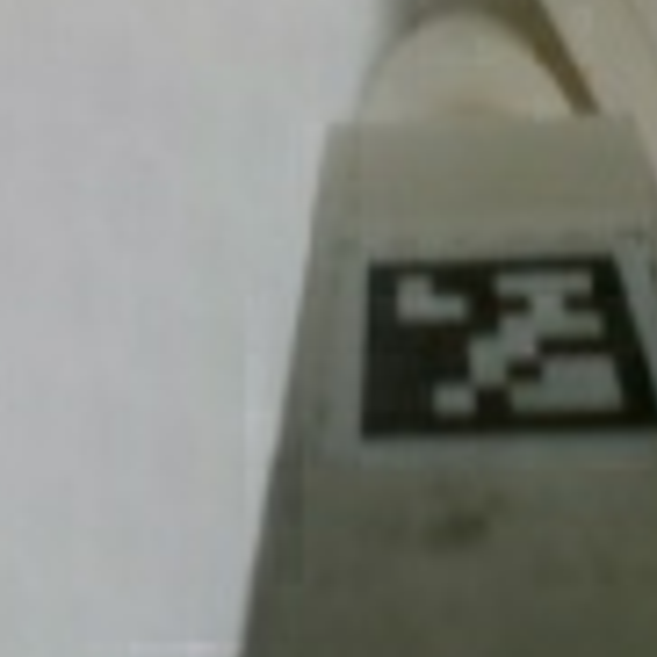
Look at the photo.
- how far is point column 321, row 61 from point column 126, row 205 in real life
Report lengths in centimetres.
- 2.8 cm
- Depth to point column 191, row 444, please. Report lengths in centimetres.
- 15.6 cm
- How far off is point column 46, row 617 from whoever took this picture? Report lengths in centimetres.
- 16.1 cm
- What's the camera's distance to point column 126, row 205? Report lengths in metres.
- 0.153 m
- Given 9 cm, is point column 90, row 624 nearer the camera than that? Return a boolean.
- false
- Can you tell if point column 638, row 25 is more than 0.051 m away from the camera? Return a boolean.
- true
